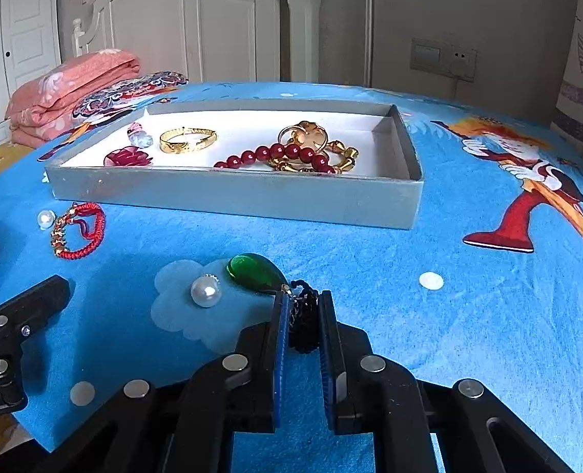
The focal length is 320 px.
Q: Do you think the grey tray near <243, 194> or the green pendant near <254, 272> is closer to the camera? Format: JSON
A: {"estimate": "green pendant"}
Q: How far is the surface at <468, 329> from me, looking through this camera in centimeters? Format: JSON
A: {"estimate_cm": 11.9}
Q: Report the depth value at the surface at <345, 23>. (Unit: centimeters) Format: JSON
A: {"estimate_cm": 71.9}
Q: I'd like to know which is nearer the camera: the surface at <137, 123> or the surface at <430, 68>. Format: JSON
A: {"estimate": "surface at <137, 123>"}
